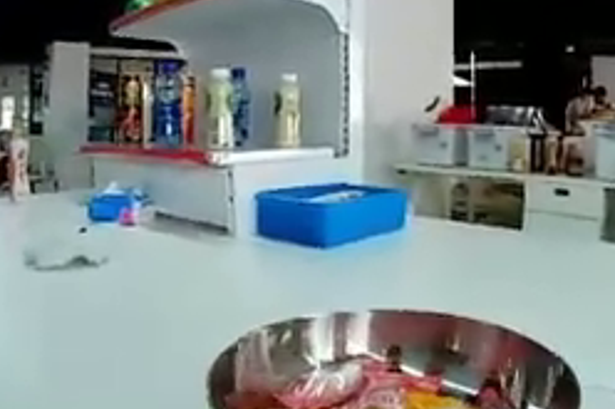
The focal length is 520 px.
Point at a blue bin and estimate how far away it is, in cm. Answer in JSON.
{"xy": [313, 216], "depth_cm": 94.6}
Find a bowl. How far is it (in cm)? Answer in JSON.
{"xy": [469, 353], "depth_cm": 33.5}
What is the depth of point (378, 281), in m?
0.743
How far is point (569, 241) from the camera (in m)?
0.987
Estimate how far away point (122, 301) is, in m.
0.630
